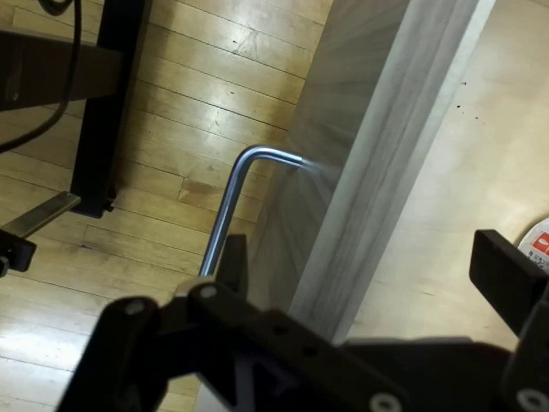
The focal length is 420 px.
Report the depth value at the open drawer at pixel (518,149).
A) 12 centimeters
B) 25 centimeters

B) 25 centimeters

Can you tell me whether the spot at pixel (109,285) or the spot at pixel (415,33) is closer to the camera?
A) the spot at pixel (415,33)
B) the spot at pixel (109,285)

A) the spot at pixel (415,33)

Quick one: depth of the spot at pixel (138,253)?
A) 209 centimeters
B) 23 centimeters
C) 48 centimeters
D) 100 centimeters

D) 100 centimeters

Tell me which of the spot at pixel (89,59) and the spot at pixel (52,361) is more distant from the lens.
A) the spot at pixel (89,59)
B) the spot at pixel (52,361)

B) the spot at pixel (52,361)

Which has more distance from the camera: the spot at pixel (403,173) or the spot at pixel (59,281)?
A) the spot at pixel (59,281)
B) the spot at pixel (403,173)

A) the spot at pixel (59,281)

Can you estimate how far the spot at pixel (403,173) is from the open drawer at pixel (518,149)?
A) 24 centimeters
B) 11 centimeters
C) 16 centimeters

C) 16 centimeters

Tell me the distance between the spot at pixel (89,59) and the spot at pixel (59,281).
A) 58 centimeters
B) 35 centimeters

A) 58 centimeters

